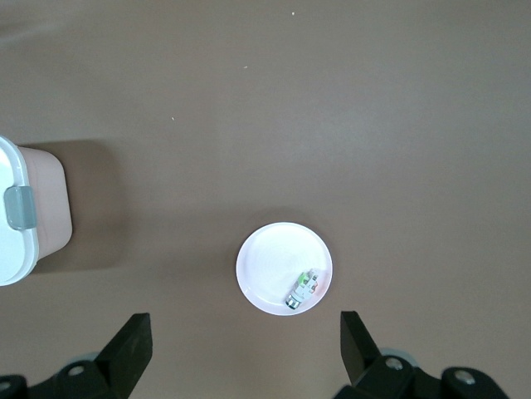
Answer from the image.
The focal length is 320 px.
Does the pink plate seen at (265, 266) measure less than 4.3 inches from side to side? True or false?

false

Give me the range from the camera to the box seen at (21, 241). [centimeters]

It's 47.9 centimeters away.

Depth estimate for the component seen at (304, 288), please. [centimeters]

About 60.6 centimeters.

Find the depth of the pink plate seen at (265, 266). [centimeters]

Depth: 62.9 centimeters.

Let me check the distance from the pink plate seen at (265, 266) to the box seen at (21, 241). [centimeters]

About 40.2 centimeters, straight-line.

